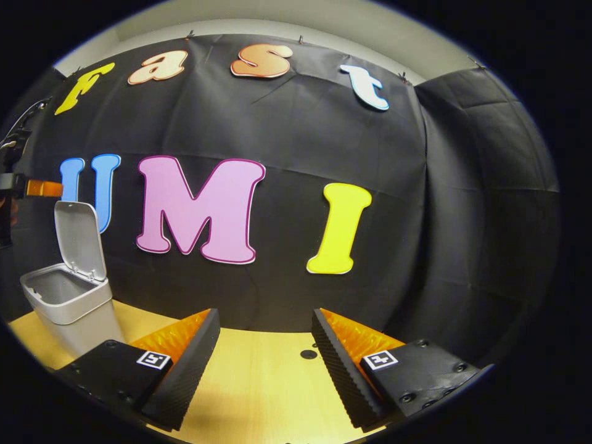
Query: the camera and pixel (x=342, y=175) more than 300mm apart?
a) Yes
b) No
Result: a)
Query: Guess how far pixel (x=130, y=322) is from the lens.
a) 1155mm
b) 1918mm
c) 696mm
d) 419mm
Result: d)
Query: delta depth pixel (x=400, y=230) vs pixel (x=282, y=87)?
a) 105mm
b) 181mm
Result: b)
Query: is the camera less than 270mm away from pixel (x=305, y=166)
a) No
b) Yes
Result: a)
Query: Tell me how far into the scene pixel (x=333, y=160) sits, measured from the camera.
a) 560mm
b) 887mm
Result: a)
